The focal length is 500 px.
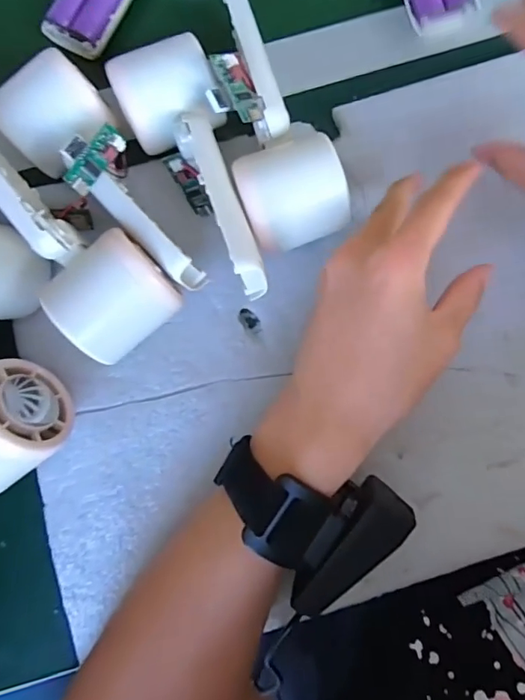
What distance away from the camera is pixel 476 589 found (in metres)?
0.335

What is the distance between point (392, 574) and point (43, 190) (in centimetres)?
30.0

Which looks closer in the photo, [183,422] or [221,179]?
[221,179]

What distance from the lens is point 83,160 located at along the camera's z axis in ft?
0.838

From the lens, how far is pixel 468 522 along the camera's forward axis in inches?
11.05

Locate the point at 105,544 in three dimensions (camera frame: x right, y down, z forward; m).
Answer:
(-0.086, 0.106, 0.296)

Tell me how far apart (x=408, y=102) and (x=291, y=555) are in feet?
0.892

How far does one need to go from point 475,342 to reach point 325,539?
0.140m

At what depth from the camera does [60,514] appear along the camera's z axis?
0.987ft

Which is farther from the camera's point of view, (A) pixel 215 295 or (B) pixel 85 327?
(A) pixel 215 295

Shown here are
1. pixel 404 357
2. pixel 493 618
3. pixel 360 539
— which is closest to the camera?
pixel 404 357

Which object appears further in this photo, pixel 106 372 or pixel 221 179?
pixel 106 372

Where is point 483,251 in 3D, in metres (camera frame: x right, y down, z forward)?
(0.132, -0.059, 0.284)

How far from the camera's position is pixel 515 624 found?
0.859 feet

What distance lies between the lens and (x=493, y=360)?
0.936 ft

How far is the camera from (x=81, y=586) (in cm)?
29.8

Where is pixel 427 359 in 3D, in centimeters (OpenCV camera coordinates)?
(7.6, 0.3, 22.6)

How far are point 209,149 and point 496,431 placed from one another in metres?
0.224

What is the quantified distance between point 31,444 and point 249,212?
0.161m

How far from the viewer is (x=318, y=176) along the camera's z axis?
250 millimetres

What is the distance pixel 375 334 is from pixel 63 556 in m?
0.216

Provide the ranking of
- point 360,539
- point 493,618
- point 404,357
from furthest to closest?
point 493,618
point 360,539
point 404,357

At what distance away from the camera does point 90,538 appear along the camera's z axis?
0.297 metres
